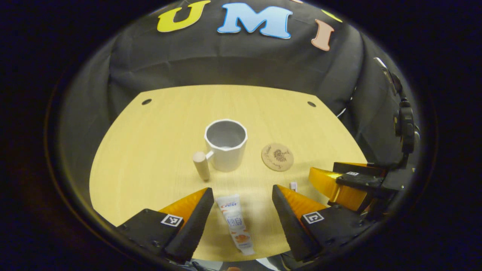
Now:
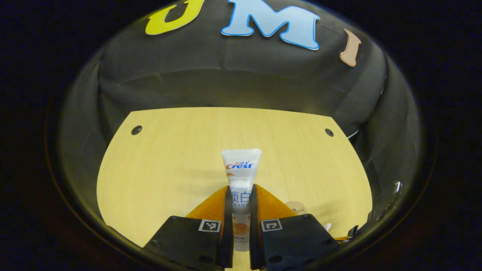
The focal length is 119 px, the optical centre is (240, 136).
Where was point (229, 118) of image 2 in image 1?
[222, 90]
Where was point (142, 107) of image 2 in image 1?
[150, 89]
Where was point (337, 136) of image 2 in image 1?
[320, 107]
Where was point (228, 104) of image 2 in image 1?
[222, 83]
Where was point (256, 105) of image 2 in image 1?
[245, 84]
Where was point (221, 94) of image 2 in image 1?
[217, 75]
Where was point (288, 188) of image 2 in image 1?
[268, 128]
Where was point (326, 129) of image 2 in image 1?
[308, 102]
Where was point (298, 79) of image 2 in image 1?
[278, 62]
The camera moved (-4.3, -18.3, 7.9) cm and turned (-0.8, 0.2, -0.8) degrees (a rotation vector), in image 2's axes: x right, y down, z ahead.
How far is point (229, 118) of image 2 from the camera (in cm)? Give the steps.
Match in image 1: (222, 90)
Lens distortion: too large to triangulate
Estimated depth: about 45.3 cm
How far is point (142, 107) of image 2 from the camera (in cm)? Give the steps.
Match in image 1: (150, 89)
Lens distortion: too large to triangulate
Estimated depth: about 46.5 cm
